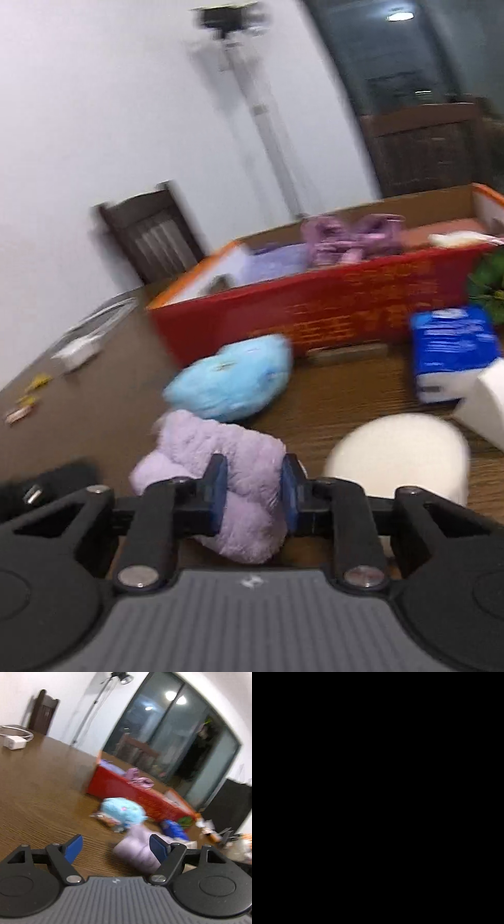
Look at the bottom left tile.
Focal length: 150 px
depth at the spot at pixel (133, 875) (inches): 7.1
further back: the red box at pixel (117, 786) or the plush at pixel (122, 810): red box
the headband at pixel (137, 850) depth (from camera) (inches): 7.0
